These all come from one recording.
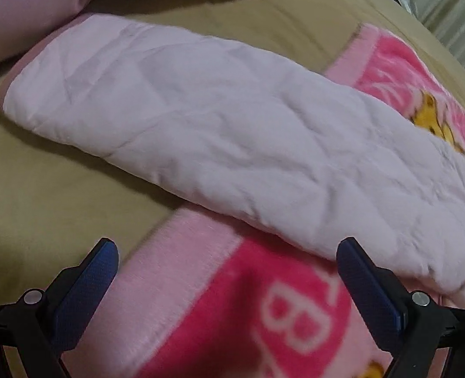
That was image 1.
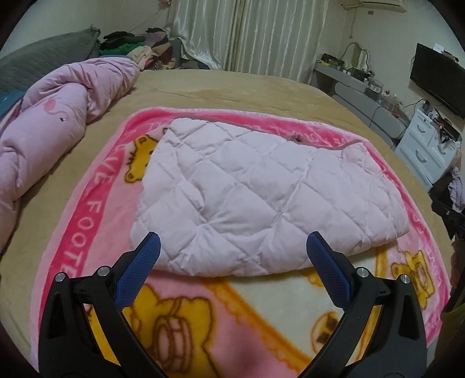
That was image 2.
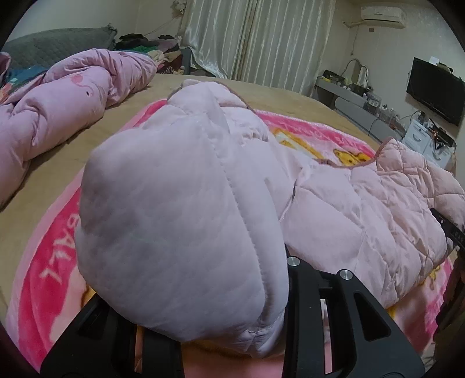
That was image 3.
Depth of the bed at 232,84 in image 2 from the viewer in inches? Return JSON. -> {"estimate_in": 37.9}
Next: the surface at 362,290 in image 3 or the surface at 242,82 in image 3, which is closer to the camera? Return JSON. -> {"estimate": "surface at 362,290 in image 3"}
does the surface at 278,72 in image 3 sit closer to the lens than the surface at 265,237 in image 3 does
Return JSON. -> {"estimate": false}
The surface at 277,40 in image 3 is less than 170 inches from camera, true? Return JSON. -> {"estimate": true}
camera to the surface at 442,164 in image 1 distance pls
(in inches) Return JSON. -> {"estimate_in": 8.4}
